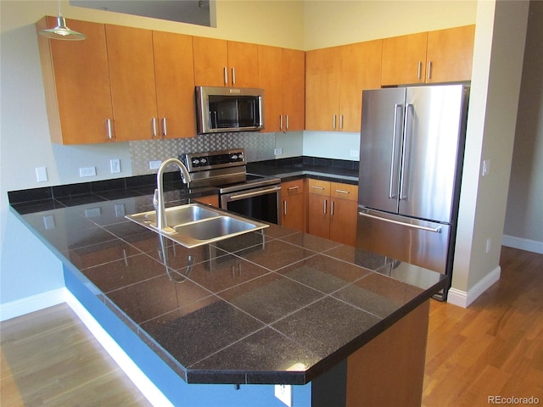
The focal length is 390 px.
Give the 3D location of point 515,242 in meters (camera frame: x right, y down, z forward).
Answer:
(2.82, 0.45, 4.48)

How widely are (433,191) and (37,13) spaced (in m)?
3.26

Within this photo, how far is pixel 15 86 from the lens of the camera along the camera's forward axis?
284 centimetres

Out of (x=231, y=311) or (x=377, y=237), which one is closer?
(x=231, y=311)

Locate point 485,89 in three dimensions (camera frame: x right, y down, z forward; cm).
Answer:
(152, -81, 275)

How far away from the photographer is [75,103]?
279cm

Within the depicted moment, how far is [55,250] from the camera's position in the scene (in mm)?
1913

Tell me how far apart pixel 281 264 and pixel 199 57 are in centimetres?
241

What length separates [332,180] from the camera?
397 centimetres

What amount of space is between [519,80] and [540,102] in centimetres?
117

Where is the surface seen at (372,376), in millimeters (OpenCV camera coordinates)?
(363, 623, 1399)

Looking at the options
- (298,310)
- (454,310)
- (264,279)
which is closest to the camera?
(298,310)

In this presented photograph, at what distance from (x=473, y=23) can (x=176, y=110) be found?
2641 millimetres

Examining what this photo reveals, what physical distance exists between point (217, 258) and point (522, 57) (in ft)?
10.1

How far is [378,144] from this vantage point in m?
3.34

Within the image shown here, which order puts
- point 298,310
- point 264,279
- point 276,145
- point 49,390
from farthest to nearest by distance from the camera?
point 276,145 → point 49,390 → point 264,279 → point 298,310

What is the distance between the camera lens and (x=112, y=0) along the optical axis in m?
5.54

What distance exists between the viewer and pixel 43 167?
302cm

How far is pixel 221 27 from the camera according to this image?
386cm

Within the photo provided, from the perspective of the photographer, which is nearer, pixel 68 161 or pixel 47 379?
pixel 47 379

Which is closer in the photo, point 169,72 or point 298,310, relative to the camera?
point 298,310

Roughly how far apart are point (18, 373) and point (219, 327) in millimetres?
2014

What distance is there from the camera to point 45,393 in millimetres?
2258
